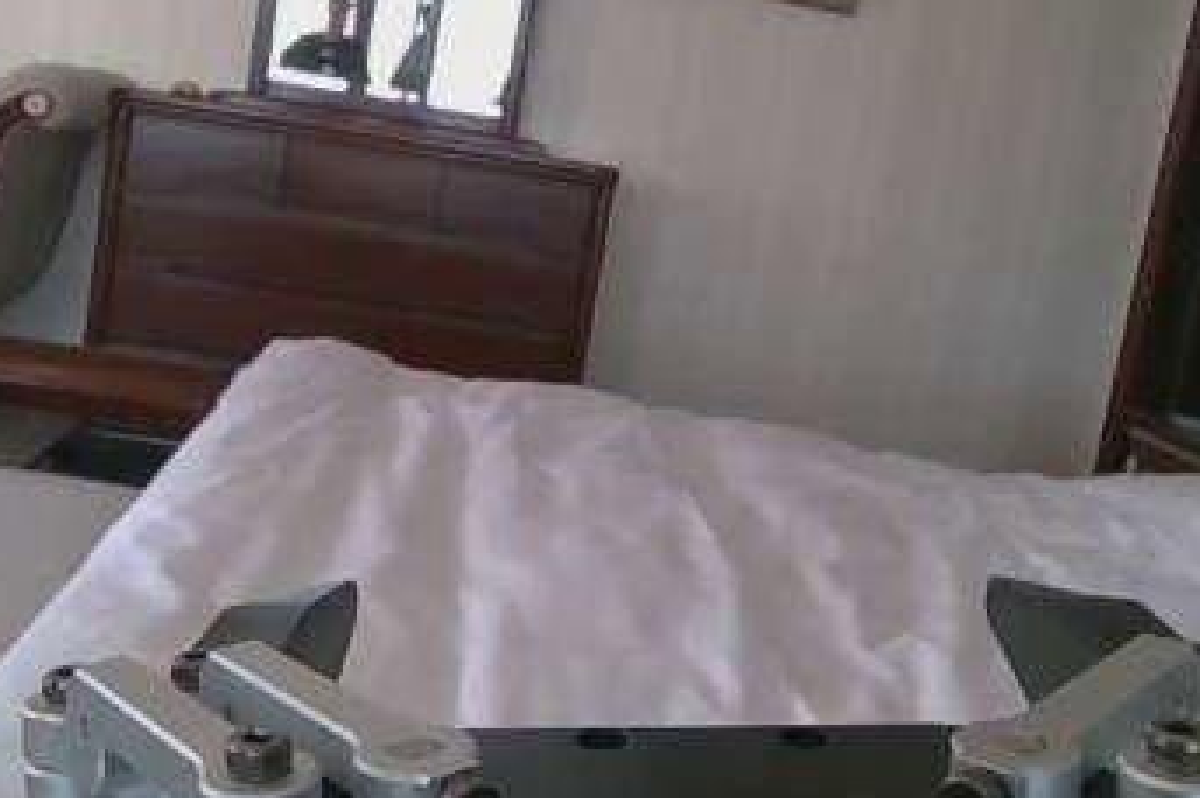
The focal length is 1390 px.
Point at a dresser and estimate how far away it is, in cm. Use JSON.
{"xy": [264, 218], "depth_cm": 314.6}
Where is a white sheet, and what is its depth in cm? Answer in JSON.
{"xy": [575, 554], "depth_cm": 108.1}
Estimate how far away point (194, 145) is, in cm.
310.6
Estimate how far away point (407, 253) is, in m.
3.197
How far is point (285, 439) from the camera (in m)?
1.249
